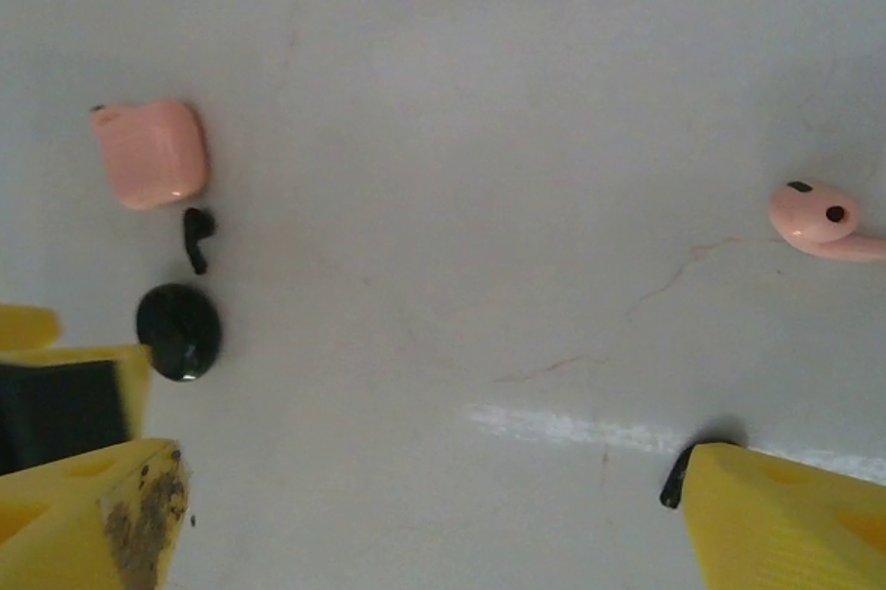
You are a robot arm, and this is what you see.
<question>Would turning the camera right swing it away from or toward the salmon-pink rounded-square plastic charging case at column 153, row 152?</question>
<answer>away from</answer>
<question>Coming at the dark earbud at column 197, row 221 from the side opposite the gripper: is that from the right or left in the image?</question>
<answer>left</answer>
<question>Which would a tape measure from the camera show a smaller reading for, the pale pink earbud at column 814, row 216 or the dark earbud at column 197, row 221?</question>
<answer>the pale pink earbud</answer>
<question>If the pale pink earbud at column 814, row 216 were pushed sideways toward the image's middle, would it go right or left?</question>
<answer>left</answer>
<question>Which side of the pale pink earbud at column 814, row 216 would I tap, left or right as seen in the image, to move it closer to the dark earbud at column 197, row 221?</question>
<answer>right</answer>
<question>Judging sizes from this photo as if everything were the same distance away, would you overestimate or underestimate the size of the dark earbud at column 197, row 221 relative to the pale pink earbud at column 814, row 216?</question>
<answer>underestimate</answer>
